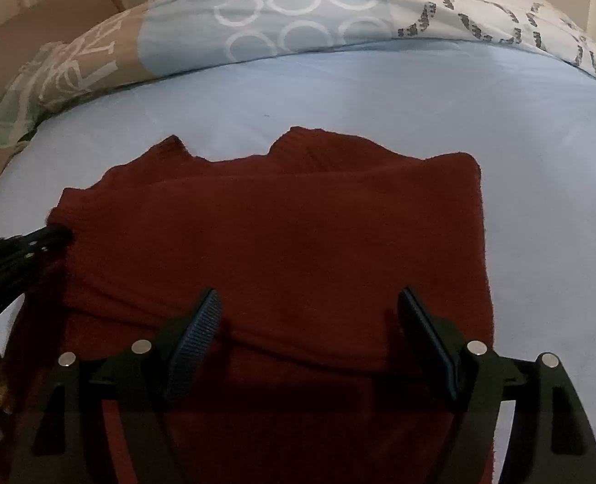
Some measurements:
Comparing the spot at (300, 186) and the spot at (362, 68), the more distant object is the spot at (362, 68).
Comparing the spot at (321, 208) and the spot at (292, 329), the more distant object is the spot at (321, 208).
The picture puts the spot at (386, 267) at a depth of 15.3 cm.
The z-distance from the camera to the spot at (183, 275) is 17.4 cm.
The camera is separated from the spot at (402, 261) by 15.2 cm.
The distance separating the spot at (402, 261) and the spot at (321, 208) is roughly 6.0 cm.
